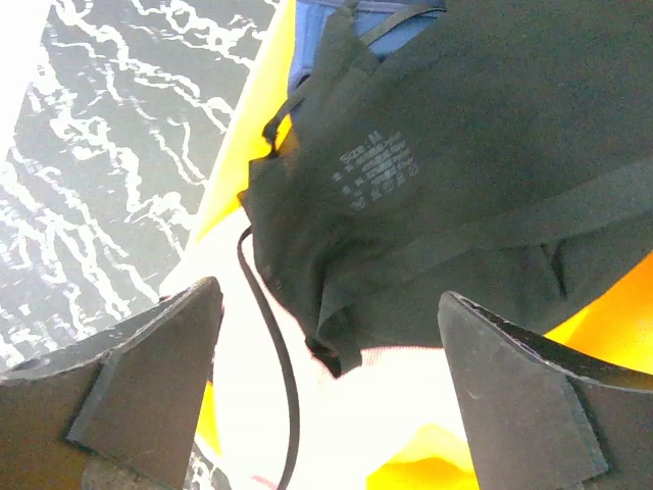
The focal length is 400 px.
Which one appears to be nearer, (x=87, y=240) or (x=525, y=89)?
(x=525, y=89)

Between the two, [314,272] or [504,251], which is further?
[314,272]

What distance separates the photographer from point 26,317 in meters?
0.505

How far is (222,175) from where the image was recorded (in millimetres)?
209

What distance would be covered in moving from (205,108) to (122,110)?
11.1cm

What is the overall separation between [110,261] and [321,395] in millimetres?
334

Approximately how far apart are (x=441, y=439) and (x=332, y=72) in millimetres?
207

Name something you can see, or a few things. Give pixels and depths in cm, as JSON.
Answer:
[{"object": "basket", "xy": [237, 153], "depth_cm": 20.6}, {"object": "dark cloth", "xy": [459, 153], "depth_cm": 15.9}, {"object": "washed-out pale garment", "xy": [347, 408], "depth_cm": 19.8}]

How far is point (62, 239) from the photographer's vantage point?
0.462m

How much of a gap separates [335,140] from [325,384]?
116 mm

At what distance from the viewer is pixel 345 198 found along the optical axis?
177 mm

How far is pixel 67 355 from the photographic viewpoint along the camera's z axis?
0.079 meters

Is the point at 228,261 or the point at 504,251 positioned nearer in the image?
the point at 504,251

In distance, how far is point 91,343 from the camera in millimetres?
86

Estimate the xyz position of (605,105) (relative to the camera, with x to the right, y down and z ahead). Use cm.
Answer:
(10.0, -5.2, 14.4)

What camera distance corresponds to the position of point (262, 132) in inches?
8.02

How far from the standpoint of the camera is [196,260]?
0.214 meters

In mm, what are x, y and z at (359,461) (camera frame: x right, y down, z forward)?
(14, 105, 195)
